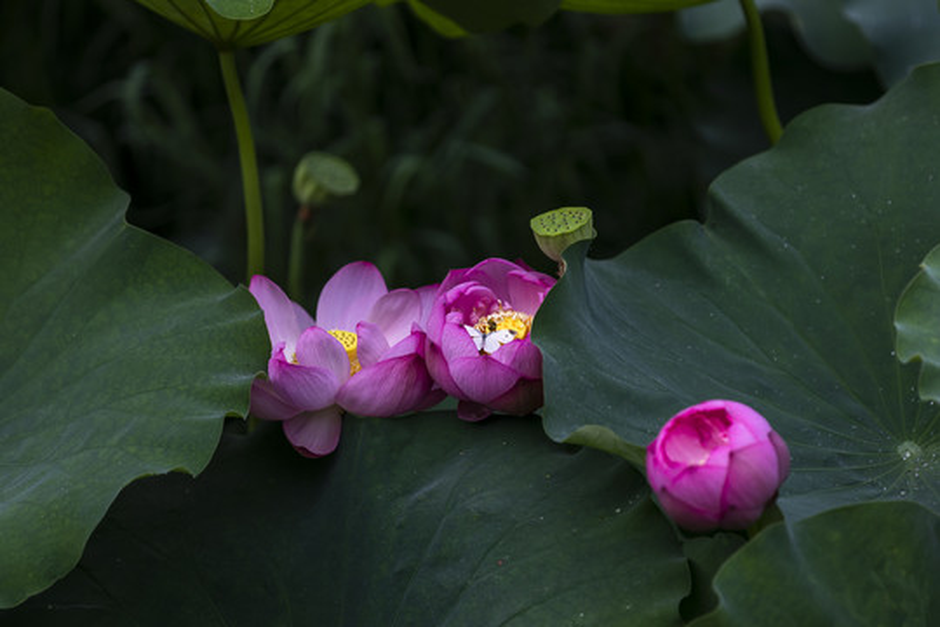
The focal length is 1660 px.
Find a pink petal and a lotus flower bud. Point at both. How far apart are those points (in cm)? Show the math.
Pink petal: pixel (387, 387), depth: about 149.1 cm
Lotus flower bud: pixel (716, 465), depth: about 124.4 cm
Offset in the image plane: about 26.3 cm
Depth offset = 149.1 - 124.4 = 24.7 cm
Total distance = sqrt(offset in the image plane^2 + depth offset^2) = sqrt(26.3^2 + 24.7^2) = 36.1 cm
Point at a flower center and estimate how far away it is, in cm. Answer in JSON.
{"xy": [500, 330], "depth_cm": 149.6}
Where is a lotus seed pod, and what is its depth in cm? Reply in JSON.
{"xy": [322, 178], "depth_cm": 194.5}
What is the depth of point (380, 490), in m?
1.470
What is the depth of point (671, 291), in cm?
159.7
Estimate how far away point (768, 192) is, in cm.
163.8
